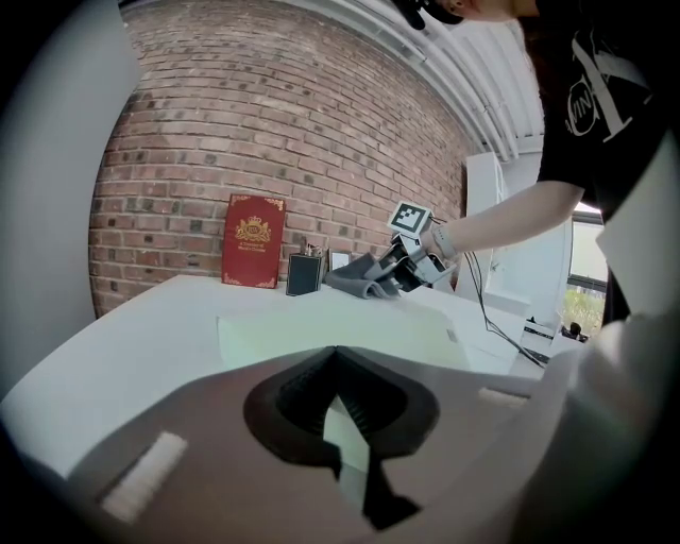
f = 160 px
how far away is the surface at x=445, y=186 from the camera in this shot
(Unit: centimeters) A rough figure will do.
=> Roughly 103 centimeters from the viewpoint.
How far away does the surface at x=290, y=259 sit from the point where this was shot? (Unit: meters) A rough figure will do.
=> Roughly 0.42 meters from the viewpoint.
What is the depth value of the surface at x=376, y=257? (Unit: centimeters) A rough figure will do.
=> 80 centimeters, roughly.
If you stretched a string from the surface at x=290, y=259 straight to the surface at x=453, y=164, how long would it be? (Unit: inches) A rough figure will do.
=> Best guess: 62 inches.
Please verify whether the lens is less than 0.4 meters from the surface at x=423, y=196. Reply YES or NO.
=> NO
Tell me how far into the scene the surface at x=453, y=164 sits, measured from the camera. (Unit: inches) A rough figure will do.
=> I'd say 42 inches.
